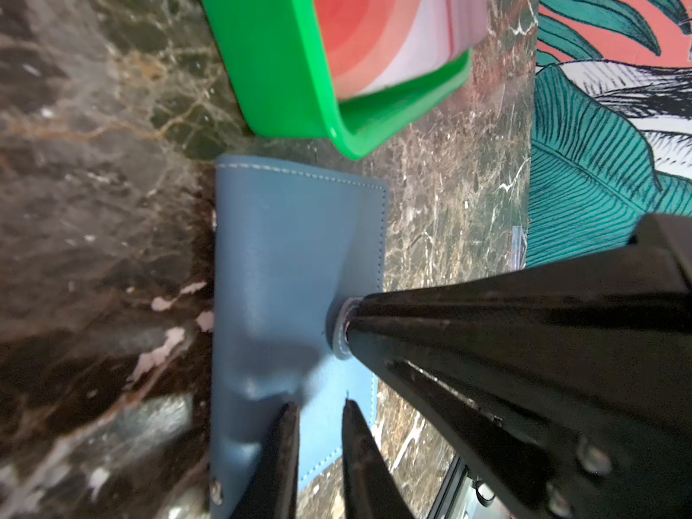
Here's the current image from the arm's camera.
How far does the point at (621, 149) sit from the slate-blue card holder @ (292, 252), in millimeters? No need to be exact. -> around 609mm
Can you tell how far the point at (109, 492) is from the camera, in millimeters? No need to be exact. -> around 66mm
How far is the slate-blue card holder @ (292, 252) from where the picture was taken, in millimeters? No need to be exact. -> around 84mm
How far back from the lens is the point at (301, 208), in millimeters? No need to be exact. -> around 85mm
